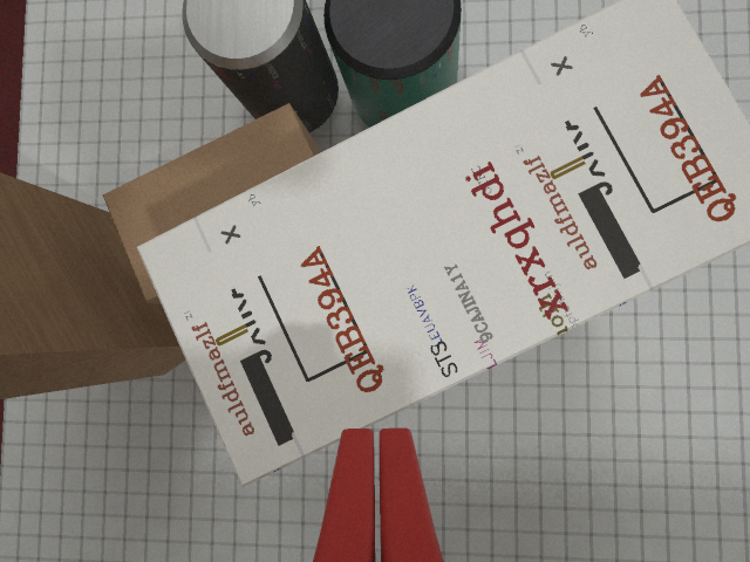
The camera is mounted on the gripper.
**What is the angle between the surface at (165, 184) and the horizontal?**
Approx. 0°

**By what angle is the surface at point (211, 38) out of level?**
Approx. 0°

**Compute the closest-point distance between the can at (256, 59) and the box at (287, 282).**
Approx. 4.1 inches

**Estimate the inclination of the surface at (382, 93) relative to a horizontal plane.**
Approx. 90°

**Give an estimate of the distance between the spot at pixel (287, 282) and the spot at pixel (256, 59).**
Approx. 7.5 inches

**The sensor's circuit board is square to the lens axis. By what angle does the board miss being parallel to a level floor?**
Approx. 8°

